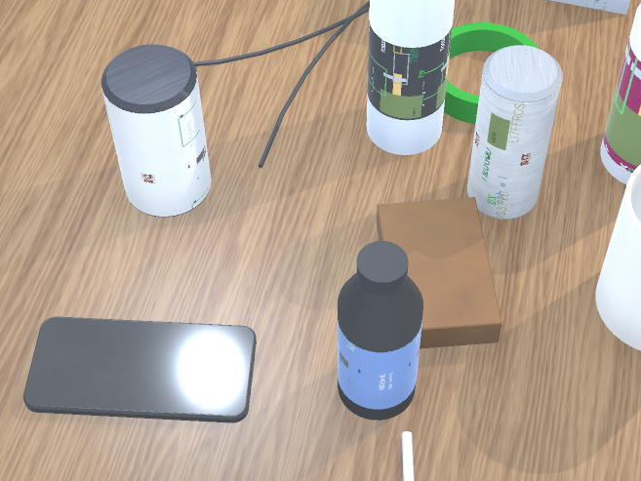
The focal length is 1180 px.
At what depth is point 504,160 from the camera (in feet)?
2.714

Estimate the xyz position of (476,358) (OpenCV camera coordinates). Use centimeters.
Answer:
(10.7, 8.1, 81.2)

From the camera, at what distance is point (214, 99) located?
0.963 m

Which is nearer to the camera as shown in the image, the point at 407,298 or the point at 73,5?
the point at 407,298

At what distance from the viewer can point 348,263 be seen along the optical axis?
2.826 feet

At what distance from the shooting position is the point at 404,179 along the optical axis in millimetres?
909

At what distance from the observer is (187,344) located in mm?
812

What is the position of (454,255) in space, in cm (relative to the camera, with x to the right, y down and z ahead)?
(9.4, 1.0, 83.3)

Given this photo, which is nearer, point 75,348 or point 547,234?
point 75,348

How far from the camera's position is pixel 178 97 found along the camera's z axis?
0.798 m

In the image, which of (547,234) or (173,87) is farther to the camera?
(547,234)

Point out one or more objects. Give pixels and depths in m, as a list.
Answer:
- box (446,268): 0.826 m
- bottle (379,334): 0.703 m
- phone (141,370): 0.800 m
- can (512,130): 0.802 m

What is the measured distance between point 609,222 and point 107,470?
0.404 m

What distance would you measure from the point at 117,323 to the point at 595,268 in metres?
0.343

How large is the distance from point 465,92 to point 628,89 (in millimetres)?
138

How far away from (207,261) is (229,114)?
0.147 meters

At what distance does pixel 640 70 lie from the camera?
2.688 feet

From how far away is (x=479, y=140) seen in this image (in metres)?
0.834
